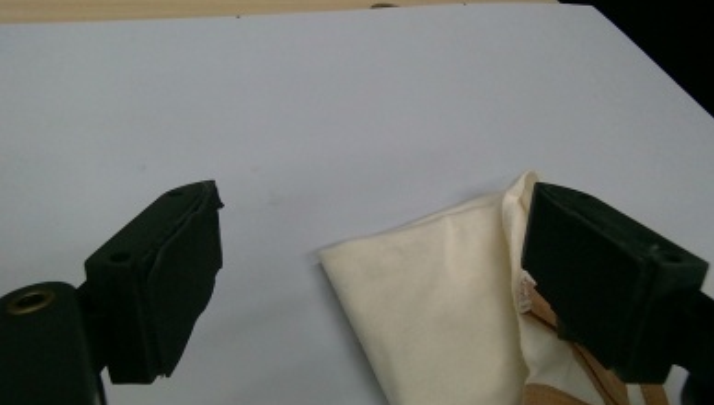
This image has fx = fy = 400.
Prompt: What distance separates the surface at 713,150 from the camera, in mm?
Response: 349 mm.

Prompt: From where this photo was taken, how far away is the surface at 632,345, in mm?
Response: 69 mm.

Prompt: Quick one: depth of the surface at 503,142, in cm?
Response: 27.2 cm.

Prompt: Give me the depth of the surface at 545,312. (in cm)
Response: 17.7 cm.

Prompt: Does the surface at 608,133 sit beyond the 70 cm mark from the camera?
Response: No.

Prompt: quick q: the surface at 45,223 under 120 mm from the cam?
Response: No.

